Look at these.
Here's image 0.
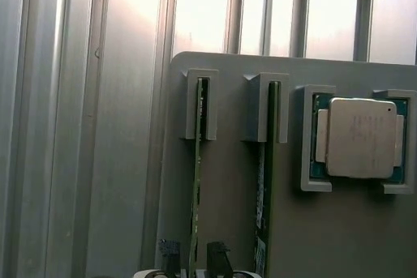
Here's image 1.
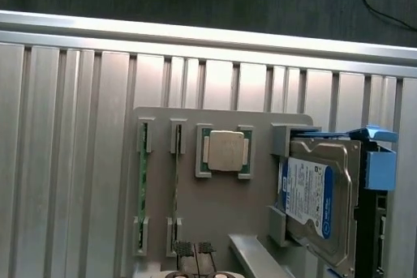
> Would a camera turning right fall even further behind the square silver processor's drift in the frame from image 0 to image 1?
Yes.
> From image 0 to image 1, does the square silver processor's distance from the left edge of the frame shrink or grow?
Shrink.
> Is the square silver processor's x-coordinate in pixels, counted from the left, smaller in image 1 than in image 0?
Yes.
